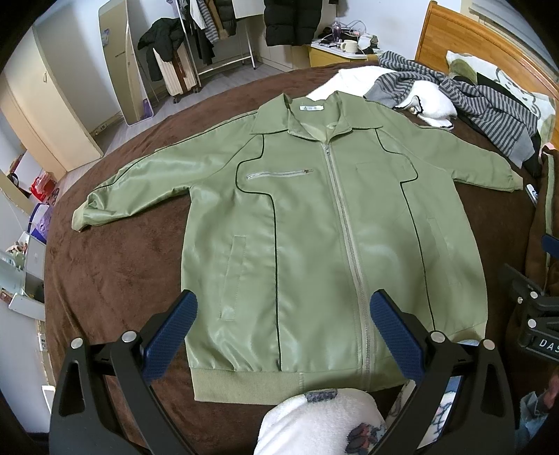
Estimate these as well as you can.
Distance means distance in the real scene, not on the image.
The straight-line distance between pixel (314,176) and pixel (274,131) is 15.5 cm.
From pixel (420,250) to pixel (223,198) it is 35.1 cm.
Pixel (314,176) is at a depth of 39.4 cm.
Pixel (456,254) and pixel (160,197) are 57.5 cm apart.
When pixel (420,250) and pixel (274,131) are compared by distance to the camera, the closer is pixel (420,250).
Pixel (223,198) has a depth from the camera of 36.9 cm.
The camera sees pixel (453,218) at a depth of 31.6 cm.
